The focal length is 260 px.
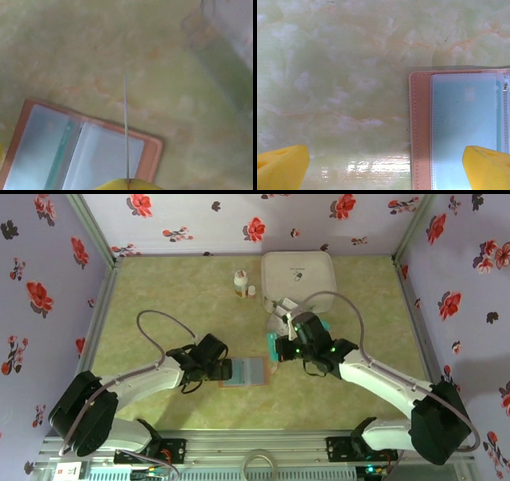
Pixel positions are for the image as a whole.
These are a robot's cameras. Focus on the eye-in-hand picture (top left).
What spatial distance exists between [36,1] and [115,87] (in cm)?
17.0

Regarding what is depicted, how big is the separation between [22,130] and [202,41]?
0.661 feet

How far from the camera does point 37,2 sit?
1.057ft

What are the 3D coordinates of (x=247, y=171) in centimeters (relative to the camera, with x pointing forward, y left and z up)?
(19.0, -8.9, -5.6)

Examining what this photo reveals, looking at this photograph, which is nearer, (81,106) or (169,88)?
(169,88)

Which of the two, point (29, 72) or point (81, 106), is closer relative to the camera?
point (81, 106)

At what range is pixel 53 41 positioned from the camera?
29.5cm

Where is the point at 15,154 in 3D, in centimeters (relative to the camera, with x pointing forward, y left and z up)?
(26.8, 11.6, -6.2)

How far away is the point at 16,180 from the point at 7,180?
1.3cm

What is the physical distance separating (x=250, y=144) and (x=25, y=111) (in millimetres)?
218

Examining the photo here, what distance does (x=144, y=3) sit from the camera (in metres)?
0.260

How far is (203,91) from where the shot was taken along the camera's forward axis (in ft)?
0.711

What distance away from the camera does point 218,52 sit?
0.220 meters

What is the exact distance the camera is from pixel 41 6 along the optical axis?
31.8 centimetres

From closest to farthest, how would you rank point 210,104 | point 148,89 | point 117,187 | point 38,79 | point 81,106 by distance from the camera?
point 117,187
point 210,104
point 148,89
point 81,106
point 38,79

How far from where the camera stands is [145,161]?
8.68 inches

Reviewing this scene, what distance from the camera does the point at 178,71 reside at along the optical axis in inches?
9.03
